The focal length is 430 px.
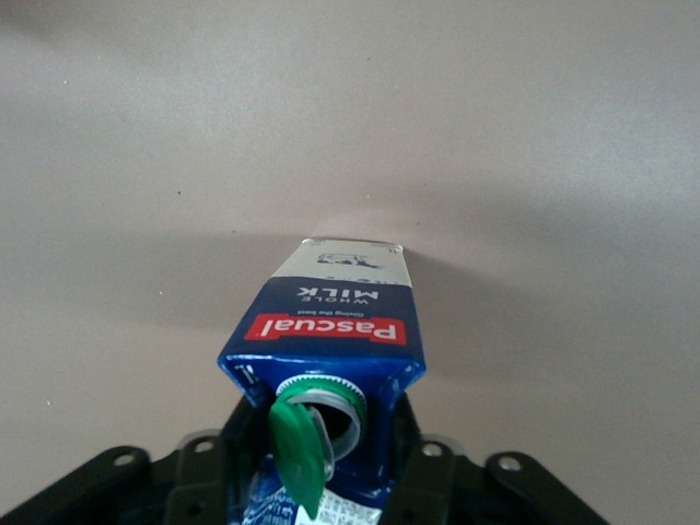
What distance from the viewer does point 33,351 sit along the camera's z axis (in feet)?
1.165

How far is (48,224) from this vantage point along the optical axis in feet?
1.065

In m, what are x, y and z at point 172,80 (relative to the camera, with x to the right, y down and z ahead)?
(-0.126, -0.130, 0.293)

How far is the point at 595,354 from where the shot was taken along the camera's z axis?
1.103 feet

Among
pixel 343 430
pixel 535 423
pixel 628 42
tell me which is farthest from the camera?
pixel 535 423

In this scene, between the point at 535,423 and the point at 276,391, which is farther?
the point at 535,423

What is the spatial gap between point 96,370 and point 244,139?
0.234 m

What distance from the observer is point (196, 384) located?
35.7 cm

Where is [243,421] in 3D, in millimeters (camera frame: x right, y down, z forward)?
(-35, 49, 134)

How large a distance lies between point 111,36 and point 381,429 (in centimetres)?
31.1

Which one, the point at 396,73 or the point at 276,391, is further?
the point at 396,73

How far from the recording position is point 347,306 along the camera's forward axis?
0.176 metres

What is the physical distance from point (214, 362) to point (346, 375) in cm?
24.4

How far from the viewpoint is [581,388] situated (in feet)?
1.131

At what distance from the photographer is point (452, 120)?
0.964ft

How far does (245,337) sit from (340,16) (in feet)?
0.762

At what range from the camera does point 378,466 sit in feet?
0.466

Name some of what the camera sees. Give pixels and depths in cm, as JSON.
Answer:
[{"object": "carton", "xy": [329, 329], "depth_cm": 15.6}]
